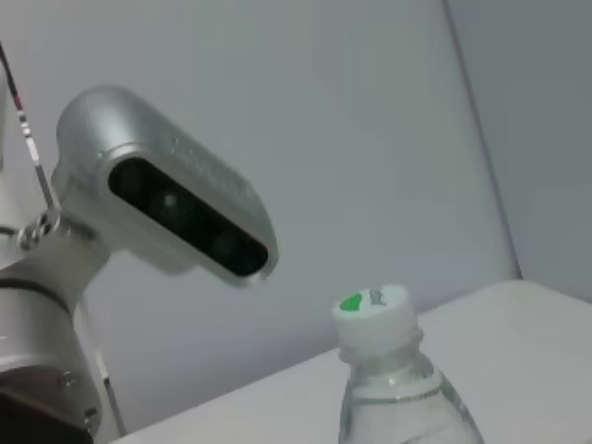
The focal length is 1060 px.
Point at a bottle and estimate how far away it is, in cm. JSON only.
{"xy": [406, 437], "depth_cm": 39.6}
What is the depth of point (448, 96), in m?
0.901
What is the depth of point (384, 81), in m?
0.885
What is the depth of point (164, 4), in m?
0.830
